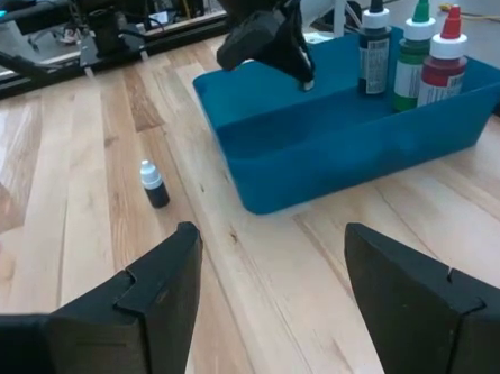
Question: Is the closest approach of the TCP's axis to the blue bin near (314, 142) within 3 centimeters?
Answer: no

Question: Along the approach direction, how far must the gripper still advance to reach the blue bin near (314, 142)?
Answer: That'd be 178 millimeters.

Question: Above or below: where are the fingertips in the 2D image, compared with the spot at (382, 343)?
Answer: The fingertips appear above the spot at (382, 343) in the 2D image.

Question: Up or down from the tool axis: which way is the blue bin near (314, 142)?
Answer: You'd move down.

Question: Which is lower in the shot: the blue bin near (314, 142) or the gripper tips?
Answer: In the shot, the gripper tips appear lower than the blue bin near (314, 142).

